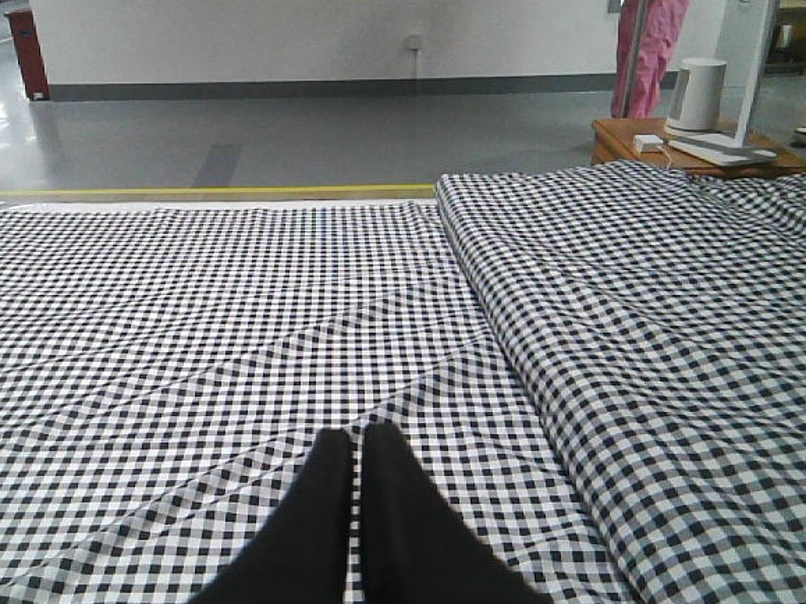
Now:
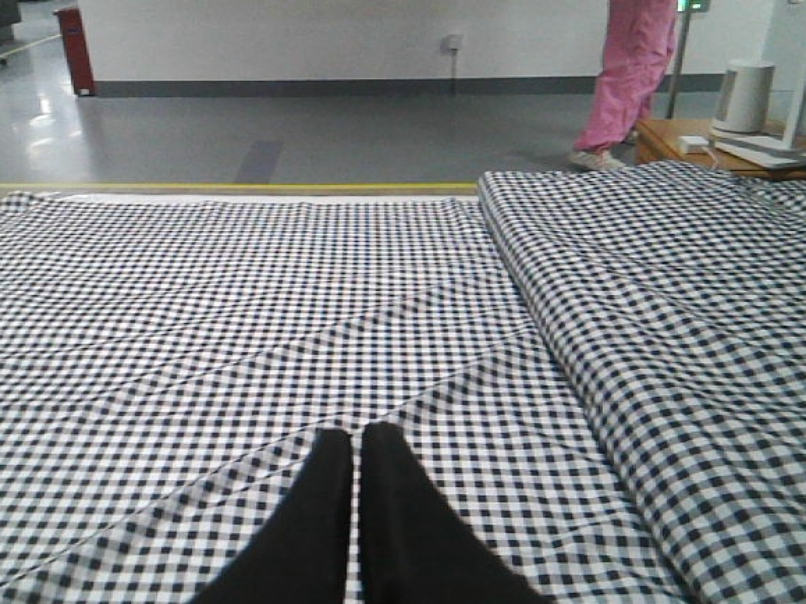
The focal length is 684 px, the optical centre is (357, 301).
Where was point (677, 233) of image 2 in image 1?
[631, 234]
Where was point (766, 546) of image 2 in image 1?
[721, 560]
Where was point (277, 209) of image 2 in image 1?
[233, 215]
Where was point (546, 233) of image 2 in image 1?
[502, 236]
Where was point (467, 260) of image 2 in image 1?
[424, 265]
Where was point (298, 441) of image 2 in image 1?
[248, 462]
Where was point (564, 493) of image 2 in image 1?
[520, 507]
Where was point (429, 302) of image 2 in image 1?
[385, 310]
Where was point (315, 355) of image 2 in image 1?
[269, 368]
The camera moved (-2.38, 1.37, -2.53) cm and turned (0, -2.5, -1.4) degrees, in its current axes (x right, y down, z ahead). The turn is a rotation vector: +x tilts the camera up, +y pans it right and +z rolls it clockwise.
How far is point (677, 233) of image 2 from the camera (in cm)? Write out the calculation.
Match in image 1: (631, 234)
Lens distortion: small
Corrected for the turn = (631, 234) rotated by (0, 2.5, 1.4) degrees = (668, 240)
Shift in x = 668 - 677 = -9 px, too small to triangulate
Estimated depth ~ 111.3 cm
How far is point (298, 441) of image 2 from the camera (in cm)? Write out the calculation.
Match in image 1: (248, 462)
Lens distortion: small
Corrected for the turn = (248, 462) rotated by (0, 2.5, 1.4) degrees = (275, 459)
Shift in x = 275 - 298 = -23 px
Pixels from centre = 275 - 357 = -82 px
Depth = (focal length * move right - pixels from centre * move ahead) / shift = (684 * (-2.38) - (-82) * (-2.53)) / (-23) = (-1627.92 - 207.46) / (-23) = -1835.38 / (-23) = 79.8 cm
